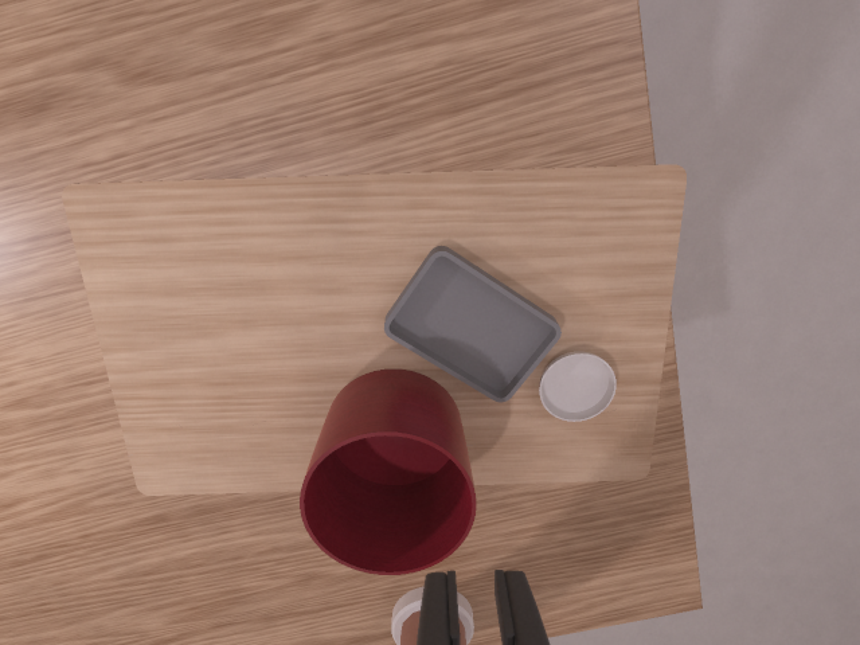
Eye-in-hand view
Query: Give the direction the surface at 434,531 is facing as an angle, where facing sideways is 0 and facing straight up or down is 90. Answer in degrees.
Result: Approx. 2°.
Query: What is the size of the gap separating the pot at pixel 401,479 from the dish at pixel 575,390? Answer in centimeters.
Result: Approx. 7.6 centimetres.
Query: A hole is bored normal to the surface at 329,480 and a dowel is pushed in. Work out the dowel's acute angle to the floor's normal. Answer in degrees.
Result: Approx. 87°.
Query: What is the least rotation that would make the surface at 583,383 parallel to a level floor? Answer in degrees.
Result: Approx. 0°.
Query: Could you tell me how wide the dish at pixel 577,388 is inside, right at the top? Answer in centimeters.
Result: Approx. 6.7 centimetres.
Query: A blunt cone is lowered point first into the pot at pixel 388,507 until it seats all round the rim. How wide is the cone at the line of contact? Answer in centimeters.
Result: Approx. 13.2 centimetres.
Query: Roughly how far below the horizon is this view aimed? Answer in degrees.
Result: Approx. 68°.
